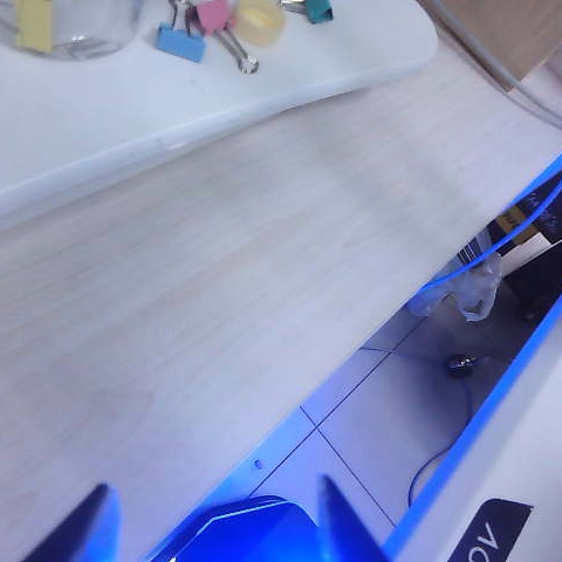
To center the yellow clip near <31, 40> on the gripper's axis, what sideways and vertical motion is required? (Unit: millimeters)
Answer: left by 106 millimeters, up by 57 millimeters
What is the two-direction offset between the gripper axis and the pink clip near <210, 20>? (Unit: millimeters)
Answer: left by 28 millimeters, up by 62 millimeters
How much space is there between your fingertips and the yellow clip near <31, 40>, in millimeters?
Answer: approx. 245 millimeters
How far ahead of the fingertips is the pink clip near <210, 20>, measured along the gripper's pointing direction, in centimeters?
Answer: approx. 28.5 centimeters
